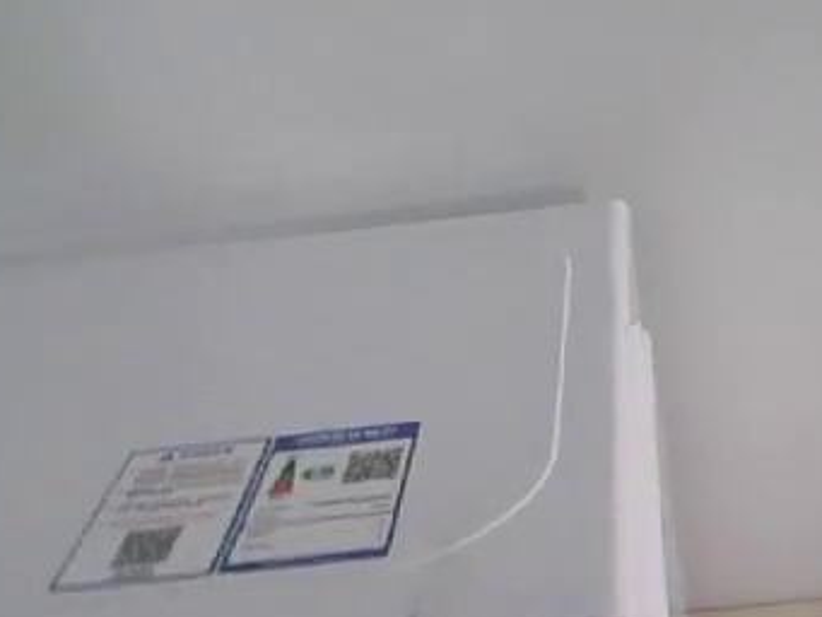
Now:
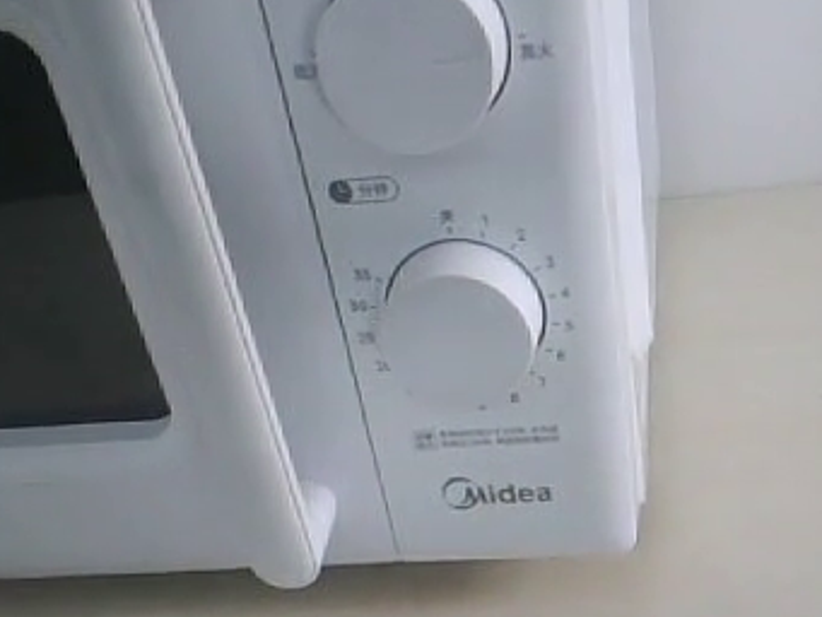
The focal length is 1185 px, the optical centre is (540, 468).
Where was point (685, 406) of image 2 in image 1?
out of view
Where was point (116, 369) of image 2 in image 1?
out of view
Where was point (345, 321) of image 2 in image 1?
out of view
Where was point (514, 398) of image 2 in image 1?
out of view
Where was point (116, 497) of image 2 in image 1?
out of view
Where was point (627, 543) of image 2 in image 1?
out of view
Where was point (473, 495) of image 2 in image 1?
out of view
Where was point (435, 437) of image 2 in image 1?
out of view
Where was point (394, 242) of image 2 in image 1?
out of view
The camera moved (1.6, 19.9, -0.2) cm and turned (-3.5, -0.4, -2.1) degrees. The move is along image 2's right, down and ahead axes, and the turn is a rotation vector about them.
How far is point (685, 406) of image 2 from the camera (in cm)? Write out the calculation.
Same point in image 1: out of view, so can't triangulate
Depth ≈ 48.8 cm
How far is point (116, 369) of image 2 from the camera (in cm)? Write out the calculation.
Same point in image 1: out of view, so can't triangulate
Depth ≈ 37.7 cm
